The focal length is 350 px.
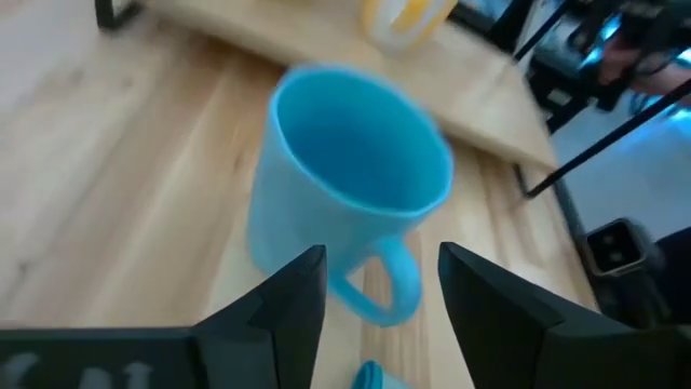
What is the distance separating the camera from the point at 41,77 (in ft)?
0.690

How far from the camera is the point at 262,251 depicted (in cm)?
18.5

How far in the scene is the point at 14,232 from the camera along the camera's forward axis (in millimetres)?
159

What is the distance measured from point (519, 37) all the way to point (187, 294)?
61.3 cm

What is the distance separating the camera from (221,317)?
0.205 feet

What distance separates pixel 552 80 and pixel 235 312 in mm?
691

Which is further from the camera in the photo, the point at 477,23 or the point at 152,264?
the point at 477,23

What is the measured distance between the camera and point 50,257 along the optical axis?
160 mm

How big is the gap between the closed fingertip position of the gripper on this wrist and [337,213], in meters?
0.028

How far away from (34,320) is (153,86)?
16.4 centimetres

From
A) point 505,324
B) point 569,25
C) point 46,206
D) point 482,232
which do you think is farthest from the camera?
point 569,25

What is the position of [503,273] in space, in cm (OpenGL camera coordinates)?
(3.6, -1.8, -8.1)

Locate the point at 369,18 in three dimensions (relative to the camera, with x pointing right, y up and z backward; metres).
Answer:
(0.019, 0.162, -0.315)

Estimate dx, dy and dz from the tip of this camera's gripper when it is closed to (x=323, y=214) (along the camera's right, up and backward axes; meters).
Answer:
(-0.020, 0.013, -0.023)

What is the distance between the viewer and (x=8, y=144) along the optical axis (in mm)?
180

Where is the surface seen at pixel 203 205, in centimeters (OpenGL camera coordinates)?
(-8.7, -0.5, -21.0)

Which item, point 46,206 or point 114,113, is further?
point 114,113

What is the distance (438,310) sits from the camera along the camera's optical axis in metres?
0.246

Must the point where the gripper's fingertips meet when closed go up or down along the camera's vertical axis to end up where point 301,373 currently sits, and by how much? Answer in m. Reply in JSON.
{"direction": "down", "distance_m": 0.019}

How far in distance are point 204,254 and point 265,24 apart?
18.1cm

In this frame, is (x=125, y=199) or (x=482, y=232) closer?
(x=125, y=199)

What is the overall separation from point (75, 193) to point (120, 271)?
5.1 cm

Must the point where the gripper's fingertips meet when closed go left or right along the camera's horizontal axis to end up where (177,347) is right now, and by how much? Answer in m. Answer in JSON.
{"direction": "left", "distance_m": 0.028}

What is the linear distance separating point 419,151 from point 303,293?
0.119m

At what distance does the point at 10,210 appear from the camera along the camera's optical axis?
0.537 feet

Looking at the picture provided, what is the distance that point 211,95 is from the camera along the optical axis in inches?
10.43

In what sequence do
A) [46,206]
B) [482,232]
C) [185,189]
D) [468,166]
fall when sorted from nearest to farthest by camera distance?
[46,206]
[185,189]
[482,232]
[468,166]
